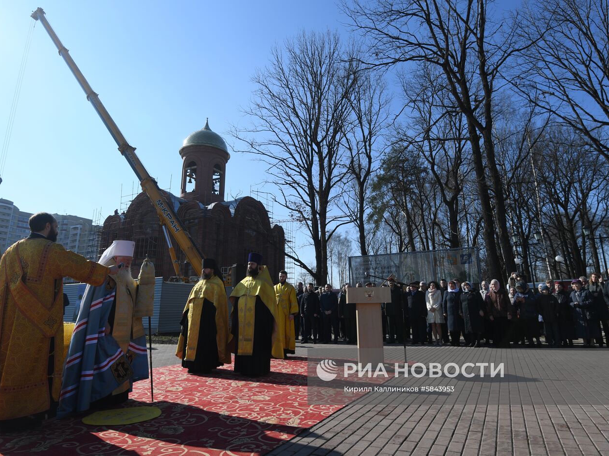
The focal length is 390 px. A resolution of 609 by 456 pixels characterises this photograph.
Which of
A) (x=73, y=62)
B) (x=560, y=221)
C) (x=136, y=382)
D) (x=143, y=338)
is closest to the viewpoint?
(x=143, y=338)

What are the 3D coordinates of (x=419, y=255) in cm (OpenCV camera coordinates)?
(431, 102, 1465)

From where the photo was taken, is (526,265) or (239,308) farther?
(526,265)

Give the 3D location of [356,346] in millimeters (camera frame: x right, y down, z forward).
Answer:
(1490, 3412, 11247)

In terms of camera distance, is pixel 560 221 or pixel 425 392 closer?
pixel 425 392

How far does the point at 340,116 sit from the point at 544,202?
16.0 meters

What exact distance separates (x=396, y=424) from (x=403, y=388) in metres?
1.76

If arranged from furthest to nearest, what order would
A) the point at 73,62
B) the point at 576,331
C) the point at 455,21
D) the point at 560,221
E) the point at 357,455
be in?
the point at 560,221 → the point at 73,62 → the point at 455,21 → the point at 576,331 → the point at 357,455

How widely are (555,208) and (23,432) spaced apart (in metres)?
28.7

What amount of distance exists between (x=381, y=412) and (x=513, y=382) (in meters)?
2.59

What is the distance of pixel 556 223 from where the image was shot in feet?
83.9

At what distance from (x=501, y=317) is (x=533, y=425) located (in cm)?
763

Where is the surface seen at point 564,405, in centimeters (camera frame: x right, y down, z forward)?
(284, 194, 425)

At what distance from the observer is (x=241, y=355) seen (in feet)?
20.9

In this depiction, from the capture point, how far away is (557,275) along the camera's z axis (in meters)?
29.3

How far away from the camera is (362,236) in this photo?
1923 centimetres

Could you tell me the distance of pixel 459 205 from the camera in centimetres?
2714

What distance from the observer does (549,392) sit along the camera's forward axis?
16.1 feet

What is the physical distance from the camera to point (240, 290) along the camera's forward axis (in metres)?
6.86

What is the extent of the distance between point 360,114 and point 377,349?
587 inches

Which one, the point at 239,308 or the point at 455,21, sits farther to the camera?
the point at 455,21

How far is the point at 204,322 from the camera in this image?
6.49 m

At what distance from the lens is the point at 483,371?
6552mm
